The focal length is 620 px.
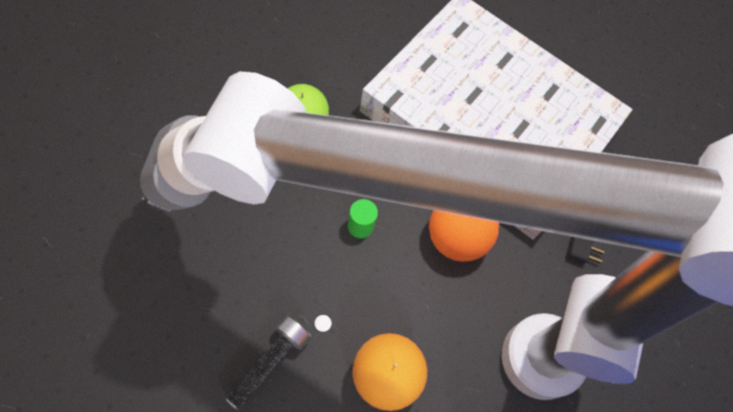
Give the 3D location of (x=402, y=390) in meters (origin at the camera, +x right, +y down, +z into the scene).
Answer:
(0.036, 0.187, 0.626)

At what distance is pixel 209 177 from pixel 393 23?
50.2 cm

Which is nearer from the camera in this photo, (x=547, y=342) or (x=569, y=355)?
(x=569, y=355)

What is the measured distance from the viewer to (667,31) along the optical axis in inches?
36.78

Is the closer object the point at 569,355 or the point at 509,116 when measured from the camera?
the point at 569,355

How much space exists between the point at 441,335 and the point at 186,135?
372 millimetres

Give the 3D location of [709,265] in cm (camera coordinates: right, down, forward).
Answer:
(18.4, 3.2, 33.1)

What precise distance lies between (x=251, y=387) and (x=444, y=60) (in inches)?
18.44

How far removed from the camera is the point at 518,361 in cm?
68.1

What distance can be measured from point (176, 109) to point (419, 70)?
0.318 metres

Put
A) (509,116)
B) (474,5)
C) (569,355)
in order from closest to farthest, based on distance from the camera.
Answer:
(569,355)
(509,116)
(474,5)

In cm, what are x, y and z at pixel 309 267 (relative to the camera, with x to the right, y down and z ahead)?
(-6.8, 7.3, 73.7)

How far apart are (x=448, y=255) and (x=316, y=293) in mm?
160

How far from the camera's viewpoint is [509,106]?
790 millimetres

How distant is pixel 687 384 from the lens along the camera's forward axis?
0.724 metres

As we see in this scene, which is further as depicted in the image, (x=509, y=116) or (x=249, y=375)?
(x=509, y=116)

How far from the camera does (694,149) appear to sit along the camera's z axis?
855 mm

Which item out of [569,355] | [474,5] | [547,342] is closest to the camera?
[569,355]

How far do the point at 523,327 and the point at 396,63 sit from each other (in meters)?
0.363

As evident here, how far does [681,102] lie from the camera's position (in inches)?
34.83

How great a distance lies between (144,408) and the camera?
65.9 centimetres

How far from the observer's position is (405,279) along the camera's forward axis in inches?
29.22

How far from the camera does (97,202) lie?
744 mm
